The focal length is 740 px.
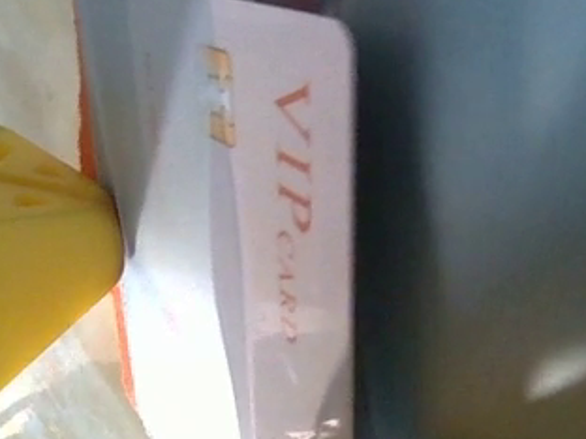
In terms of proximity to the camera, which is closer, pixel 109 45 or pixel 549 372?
pixel 549 372

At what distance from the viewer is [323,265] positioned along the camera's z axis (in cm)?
8.3

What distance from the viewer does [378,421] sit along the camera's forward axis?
3.91 inches

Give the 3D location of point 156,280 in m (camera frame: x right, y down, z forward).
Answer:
(-0.023, 0.010, 0.126)

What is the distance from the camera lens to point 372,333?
0.096m

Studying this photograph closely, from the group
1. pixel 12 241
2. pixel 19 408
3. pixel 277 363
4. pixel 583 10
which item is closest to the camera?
pixel 583 10

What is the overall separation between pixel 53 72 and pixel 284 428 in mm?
97

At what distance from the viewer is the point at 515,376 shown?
0.261 ft

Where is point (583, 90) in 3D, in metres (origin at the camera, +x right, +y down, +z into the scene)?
(0.026, -0.012, 0.065)

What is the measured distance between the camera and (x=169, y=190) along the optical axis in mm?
113

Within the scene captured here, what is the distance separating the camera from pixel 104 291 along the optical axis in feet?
0.435

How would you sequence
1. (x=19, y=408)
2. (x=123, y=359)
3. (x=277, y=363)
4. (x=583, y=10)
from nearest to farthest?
(x=583, y=10), (x=277, y=363), (x=123, y=359), (x=19, y=408)

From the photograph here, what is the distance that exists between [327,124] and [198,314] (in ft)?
0.160

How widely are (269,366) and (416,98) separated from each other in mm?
40

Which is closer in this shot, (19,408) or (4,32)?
(4,32)

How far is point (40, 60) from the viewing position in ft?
0.530

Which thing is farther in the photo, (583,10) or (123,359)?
(123,359)

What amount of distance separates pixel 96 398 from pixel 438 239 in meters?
0.131

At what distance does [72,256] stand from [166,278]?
0.017 metres

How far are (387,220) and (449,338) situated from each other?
0.052 feet

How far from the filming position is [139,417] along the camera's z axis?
0.556 ft

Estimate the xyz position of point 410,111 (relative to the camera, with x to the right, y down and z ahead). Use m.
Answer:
(0.013, -0.012, 0.081)

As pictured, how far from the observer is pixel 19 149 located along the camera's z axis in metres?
0.145
